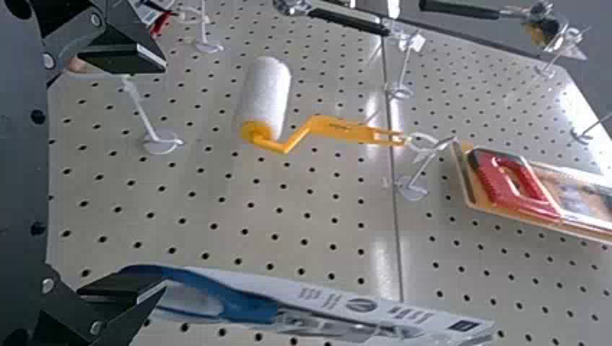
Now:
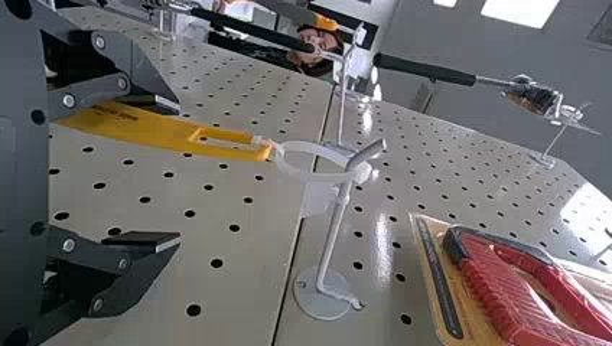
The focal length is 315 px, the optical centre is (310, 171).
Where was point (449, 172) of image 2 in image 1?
[472, 98]
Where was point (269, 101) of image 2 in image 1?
[342, 54]
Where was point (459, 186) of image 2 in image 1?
[478, 110]
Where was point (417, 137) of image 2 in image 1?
[449, 67]
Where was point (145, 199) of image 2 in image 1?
[313, 149]
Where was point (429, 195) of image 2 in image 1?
[458, 121]
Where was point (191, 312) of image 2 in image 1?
[359, 201]
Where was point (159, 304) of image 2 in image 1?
[347, 200]
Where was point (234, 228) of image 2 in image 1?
[359, 159]
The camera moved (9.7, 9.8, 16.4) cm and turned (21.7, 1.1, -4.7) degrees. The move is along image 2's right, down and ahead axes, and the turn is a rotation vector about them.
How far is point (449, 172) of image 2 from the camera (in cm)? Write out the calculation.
Same point in image 1: (472, 98)
Lens distortion: small
Without the rotation = (472, 98) rotated by (-21.7, -1.1, 4.7) degrees = (464, 232)
Shift in y = 232 - 172 = 60 px
Pixels from centre = 232 - 171 = 61 px
Depth = (focal length * move down - pixels from centre * move ahead) / shift = (315 * 9.8 - 61 * 16.4) / 60 = (3087 - 1000.4) / 60 = 2086.6 / 60 = 34.8 cm
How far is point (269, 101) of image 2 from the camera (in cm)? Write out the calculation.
Same point in image 1: (342, 54)
Lens distortion: small
Without the rotation = (342, 54) rotated by (-21.7, -1.1, 4.7) degrees = (338, 181)
Shift in y = 181 - 101 = 80 px
Pixels from centre = 181 - 171 = 10 px
Depth = (focal length * move down - pixels from centre * move ahead) / shift = (315 * 9.8 - 10 * 16.4) / 80 = (3087 - 164) / 80 = 2923 / 80 = 36.5 cm
